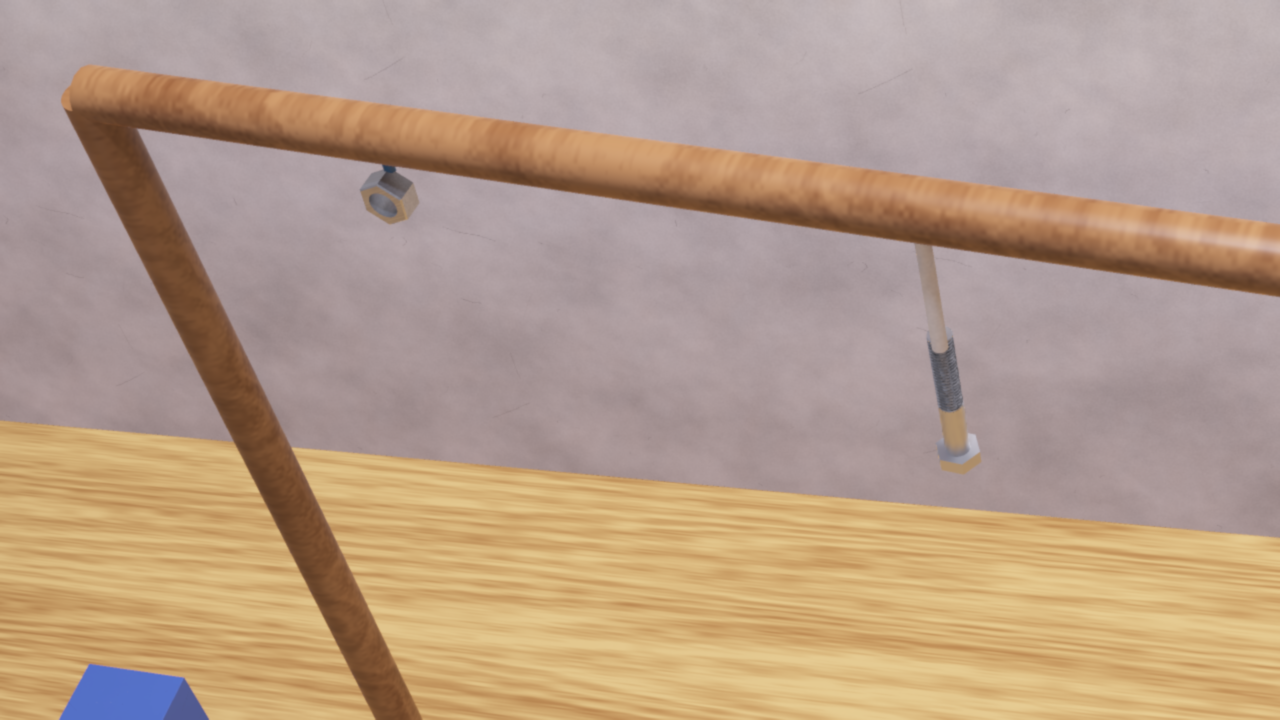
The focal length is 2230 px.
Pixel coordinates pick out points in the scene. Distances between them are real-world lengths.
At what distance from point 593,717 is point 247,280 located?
433 mm

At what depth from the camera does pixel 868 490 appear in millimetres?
1148

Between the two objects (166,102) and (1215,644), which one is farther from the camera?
(1215,644)

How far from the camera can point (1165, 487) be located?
108.0 cm

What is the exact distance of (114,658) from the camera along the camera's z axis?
2.897 ft

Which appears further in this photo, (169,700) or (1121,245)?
(169,700)

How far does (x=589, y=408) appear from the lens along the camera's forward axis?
1163mm

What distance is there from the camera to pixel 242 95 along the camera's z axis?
17.19 inches

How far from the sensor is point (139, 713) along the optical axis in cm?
80.7

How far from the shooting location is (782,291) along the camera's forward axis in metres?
1.054

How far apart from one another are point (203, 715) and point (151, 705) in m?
0.027

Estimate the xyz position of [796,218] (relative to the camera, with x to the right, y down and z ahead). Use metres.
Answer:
(0.027, -0.025, 0.388)

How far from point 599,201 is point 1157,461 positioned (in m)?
0.294

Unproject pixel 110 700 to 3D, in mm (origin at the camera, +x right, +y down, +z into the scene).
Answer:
(-193, 124, 814)

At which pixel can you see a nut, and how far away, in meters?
(389, 196), 0.433 meters

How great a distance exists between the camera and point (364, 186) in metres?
0.436

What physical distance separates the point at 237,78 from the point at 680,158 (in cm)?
69.1
